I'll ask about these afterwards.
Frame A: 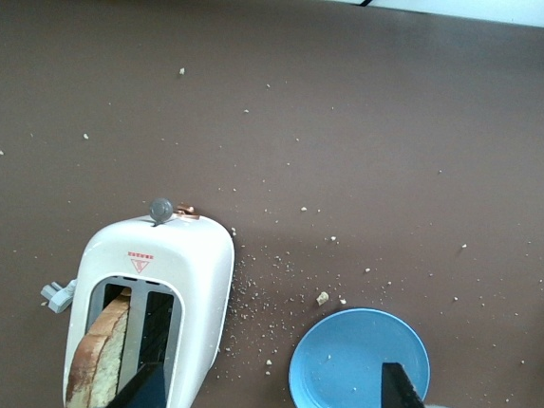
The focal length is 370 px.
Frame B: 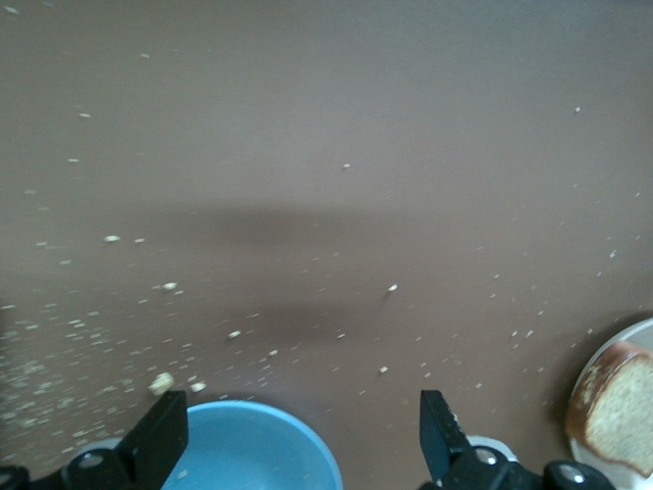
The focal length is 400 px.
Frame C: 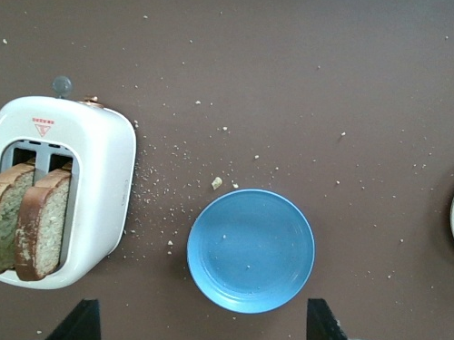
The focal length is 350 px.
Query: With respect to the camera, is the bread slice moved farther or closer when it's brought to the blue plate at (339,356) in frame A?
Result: farther
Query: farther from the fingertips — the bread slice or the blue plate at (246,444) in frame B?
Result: bread slice
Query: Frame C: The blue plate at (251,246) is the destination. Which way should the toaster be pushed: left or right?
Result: right
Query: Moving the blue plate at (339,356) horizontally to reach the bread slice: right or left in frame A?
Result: left
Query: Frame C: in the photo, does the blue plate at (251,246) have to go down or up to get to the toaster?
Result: up
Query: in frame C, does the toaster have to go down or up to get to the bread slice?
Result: down
